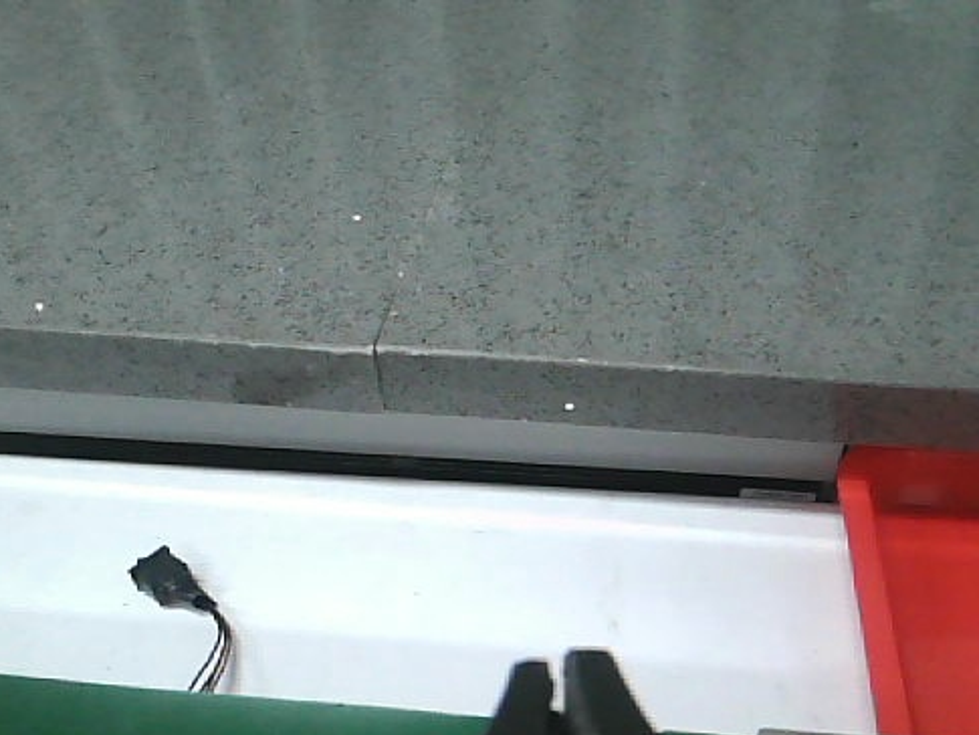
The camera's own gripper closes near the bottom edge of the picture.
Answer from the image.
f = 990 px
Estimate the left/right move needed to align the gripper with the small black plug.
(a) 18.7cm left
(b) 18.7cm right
a

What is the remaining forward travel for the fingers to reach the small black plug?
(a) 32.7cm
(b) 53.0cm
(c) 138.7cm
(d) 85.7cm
a

